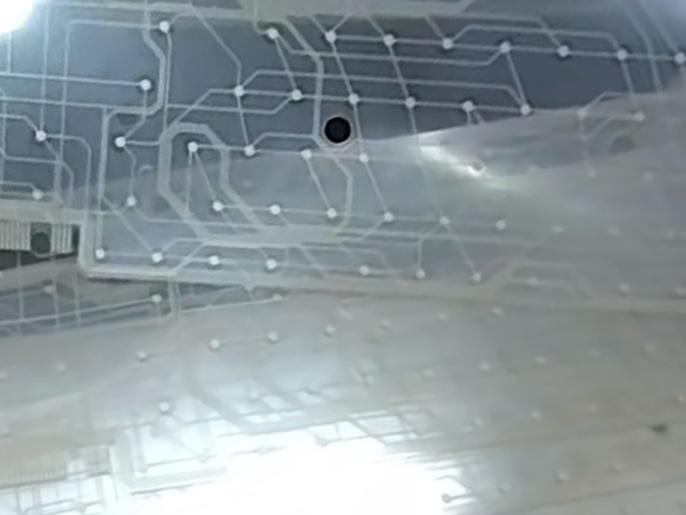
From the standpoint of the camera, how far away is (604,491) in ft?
0.955

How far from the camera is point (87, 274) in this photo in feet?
0.964

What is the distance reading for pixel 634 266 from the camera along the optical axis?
0.326m

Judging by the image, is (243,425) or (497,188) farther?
(497,188)

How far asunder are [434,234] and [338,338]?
0.159ft

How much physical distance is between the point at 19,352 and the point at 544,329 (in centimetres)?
17.1

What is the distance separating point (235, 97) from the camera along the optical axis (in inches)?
12.06

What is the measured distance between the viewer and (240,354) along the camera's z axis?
0.288m

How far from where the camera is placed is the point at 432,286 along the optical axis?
312mm

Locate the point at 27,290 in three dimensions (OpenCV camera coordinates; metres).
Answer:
(-0.104, 0.010, 0.293)

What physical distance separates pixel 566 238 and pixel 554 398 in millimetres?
54

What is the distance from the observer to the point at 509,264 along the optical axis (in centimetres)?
31.7

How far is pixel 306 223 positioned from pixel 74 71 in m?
0.090

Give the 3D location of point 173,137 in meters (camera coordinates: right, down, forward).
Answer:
(-0.056, -0.039, 0.303)

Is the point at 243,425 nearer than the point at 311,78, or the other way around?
the point at 243,425

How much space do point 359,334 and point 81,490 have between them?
0.101 m

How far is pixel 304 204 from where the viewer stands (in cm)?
30.8

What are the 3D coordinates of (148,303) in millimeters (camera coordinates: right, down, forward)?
(-63, 15, 293)

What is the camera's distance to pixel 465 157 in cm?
32.6

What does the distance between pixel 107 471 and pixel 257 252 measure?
86 mm
